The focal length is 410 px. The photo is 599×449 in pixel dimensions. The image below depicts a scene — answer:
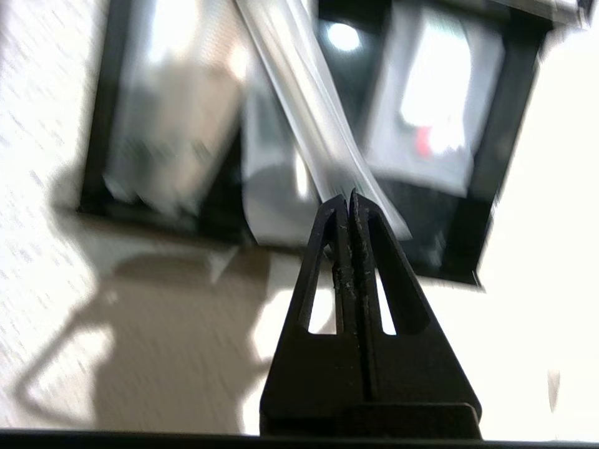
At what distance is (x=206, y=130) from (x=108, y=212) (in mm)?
62

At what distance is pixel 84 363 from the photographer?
24.3 cm

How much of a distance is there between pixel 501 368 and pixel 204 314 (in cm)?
20.1

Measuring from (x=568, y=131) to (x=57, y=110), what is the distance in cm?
30.7

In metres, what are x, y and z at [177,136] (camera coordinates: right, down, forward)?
(-0.060, -0.044, 0.204)

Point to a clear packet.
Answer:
(301, 99)

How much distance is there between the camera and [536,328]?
0.881 ft

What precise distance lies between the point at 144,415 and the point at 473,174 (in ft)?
0.80

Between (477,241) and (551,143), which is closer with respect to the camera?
(477,241)

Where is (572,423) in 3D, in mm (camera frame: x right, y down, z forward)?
(197, 144, 281)

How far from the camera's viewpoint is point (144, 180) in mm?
203

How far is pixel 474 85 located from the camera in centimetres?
21.8

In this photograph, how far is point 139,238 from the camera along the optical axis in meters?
0.24

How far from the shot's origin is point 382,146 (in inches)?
8.59

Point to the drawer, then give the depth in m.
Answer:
(502, 156), 0.216 m

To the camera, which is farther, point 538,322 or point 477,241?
point 538,322

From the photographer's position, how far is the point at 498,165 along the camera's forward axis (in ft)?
0.71

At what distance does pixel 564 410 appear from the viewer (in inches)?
10.97
